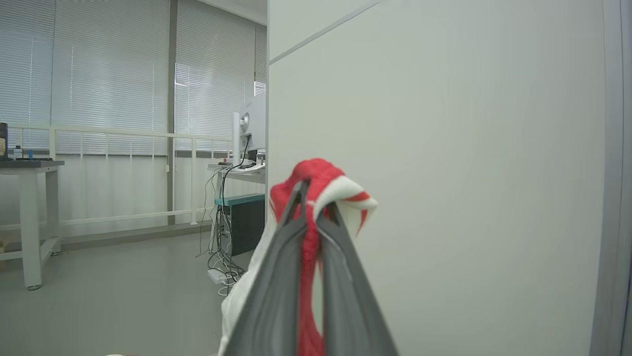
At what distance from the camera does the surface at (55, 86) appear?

approx. 1.73 m

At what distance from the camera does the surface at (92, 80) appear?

approx. 1.87 m

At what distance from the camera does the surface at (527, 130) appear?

approx. 0.28 m

